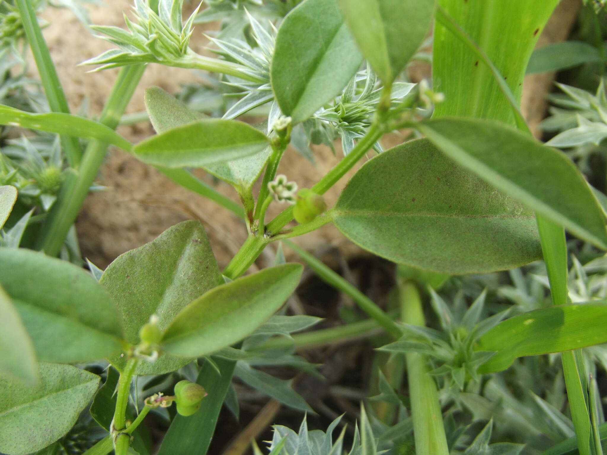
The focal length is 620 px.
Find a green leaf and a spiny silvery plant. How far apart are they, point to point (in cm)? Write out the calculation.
Green leaf: pixel (434, 214), depth ~ 7.3 cm
Spiny silvery plant: pixel (451, 338), depth ~ 9.9 cm
Offset across the image ~ 2.1 cm
Depth offset = 9.9 - 7.3 = 2.6 cm
Total distance = sqrt(offset across the image**2 + depth offset**2) = sqrt(2.1**2 + 2.6**2) = 3.3 cm
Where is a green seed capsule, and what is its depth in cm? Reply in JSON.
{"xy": [188, 397], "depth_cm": 7.0}
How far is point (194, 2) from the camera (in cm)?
14.3
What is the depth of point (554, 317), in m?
0.082
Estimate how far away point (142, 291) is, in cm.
7.7
